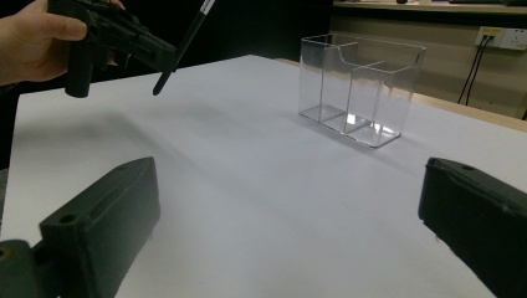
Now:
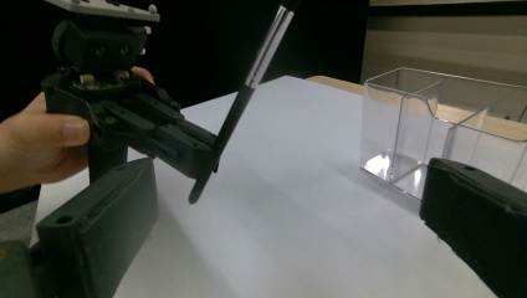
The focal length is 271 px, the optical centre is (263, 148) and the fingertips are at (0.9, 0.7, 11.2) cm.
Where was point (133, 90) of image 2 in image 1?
[113, 12]
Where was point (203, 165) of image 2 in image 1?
[168, 63]
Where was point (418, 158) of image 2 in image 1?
[342, 108]
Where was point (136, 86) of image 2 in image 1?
[115, 9]
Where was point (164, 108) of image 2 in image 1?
[138, 28]
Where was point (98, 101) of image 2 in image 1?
[93, 11]
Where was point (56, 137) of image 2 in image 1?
[61, 30]
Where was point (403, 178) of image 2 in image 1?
[329, 119]
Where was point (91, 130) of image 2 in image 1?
[88, 31]
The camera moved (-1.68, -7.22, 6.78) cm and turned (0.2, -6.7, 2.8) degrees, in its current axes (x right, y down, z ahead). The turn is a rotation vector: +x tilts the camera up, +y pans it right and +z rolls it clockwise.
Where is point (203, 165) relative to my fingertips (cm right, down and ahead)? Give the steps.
Match in image 1: (168, 63)
Lens distortion: small
Without the rotation = (168, 63) rotated by (-0.2, 6.7, -2.8) degrees = (199, 71)
Disparity in y = 71 − 165 = -94 px
Pixels from centre = 71 − 148 = -77 px
Depth = (focal length × move down − pixels from centre × move ahead) ÷ disparity = (271 × (-7.22) − (-77) × 6.78) ÷ (-94) = (-1956.62 − (-522.06)) ÷ (-94) = -1434.56 ÷ (-94) = 15.3 cm
Right of the camera = (x − centre x) × depth ÷ focal length = (203 − 263) × 15.3 ÷ 271 = -3.4 cm
Down from the camera = (y − centre y) × depth ÷ focal length = (165 − 148) × 15.3 ÷ 271 = 1.0 cm
Offset = (right, down, depth) − fingertips = (-3.4, 1.0, 15.3) − (0.9, 0.7, 11.2) = (-4.3, 0.3, 4.1) cm
Between the fingers? no
